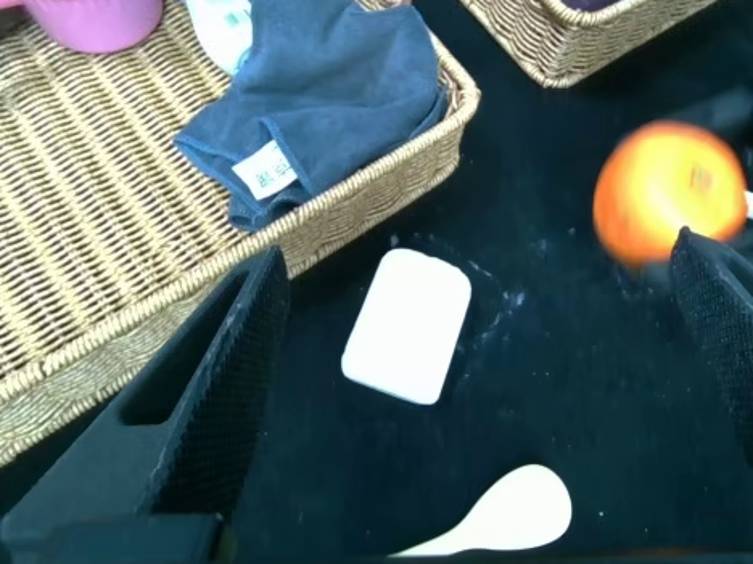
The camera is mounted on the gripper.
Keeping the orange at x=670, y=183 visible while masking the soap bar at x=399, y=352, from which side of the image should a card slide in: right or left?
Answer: Left.
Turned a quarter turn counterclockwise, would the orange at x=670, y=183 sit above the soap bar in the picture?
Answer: Yes.
